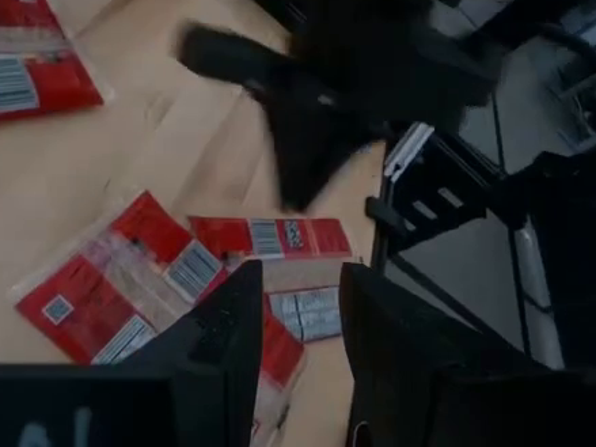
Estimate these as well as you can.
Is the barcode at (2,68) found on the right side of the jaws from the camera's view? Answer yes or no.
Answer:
no
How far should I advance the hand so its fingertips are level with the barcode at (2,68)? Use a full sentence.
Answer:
To be level with the barcode at (2,68), the gripper must still advance 20.5 centimeters.
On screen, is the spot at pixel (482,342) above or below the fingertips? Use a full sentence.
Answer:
In the 2D image, the spot at pixel (482,342) is below the fingertips.
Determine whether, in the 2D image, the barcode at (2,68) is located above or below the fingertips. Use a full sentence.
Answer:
The barcode at (2,68) appears above the fingertips in the 2D image.
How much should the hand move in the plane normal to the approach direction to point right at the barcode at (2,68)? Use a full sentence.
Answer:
The in-plane displacement from the gripper axis to the barcode at (2,68) amounts to 18.5 centimeters to the left and 4.3 centimeters up.
